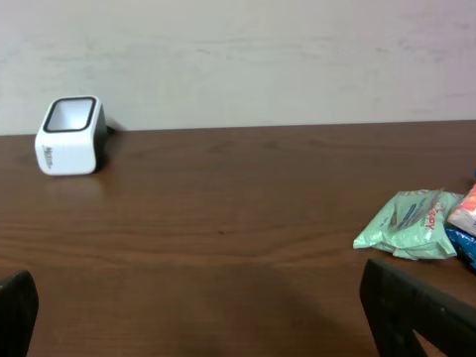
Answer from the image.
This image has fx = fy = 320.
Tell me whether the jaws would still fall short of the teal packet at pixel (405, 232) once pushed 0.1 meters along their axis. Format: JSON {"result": true}
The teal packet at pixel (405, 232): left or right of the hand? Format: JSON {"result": "right"}
